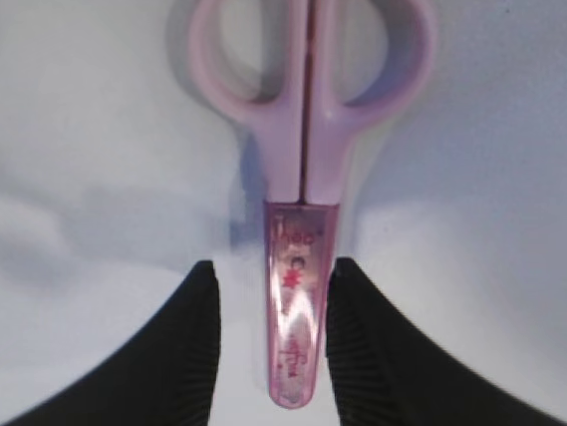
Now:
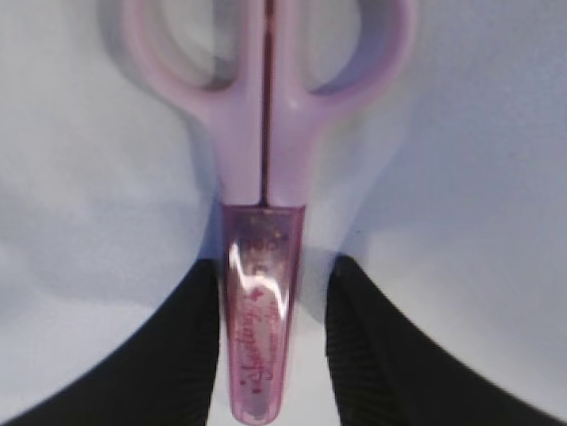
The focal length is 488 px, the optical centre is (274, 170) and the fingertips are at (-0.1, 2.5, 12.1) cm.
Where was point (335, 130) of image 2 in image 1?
[365, 138]
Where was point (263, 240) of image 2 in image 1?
[301, 234]
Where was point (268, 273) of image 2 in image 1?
[305, 264]
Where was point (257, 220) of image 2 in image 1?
[296, 216]
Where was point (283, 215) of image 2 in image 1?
[319, 212]
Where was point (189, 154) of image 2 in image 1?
[237, 158]
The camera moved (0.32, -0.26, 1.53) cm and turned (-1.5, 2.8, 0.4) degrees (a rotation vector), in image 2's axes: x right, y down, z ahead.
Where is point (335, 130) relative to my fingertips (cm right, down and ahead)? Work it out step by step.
Match in image 1: (365, 138)
Lens distortion: small
Corrected for the turn = (365, 138) rotated by (1.5, -2.8, -0.4) degrees = (340, 125)
Parallax in x = 340 - 335 = 5 px, too small to triangulate
Depth by eye ≈ 10.2 cm
Right of the camera = (x - centre x) * depth / focal length = (335 - 274) * 10.2 / 488 = 1.3 cm
Down from the camera = (y - centre y) * depth / focal length = (130 - 170) * 10.2 / 488 = -0.8 cm
Offset = (right, down, depth) - fingertips = (1.3, -0.8, 10.2) - (-0.1, 2.5, 12.1) = (1.4, -3.3, -1.9) cm
Would the fingertips close on that exact spot? no
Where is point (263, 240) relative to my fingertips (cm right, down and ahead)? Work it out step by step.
Match in image 1: (301, 234)
Lens distortion: small, but the parallax is too slight for a reliable depth
Depth by eye ≈ 10.6 cm
Right of the camera = (x - centre x) * depth / focal length = (263 - 274) * 10.6 / 488 = -0.2 cm
Down from the camera = (y - centre y) * depth / focal length = (240 - 170) * 10.6 / 488 = 1.5 cm
Offset = (right, down, depth) - fingertips = (-0.2, 1.5, 10.6) - (-0.1, 2.5, 12.1) = (-0.1, -1.0, -1.5) cm
Would the fingertips close on that exact spot? maybe
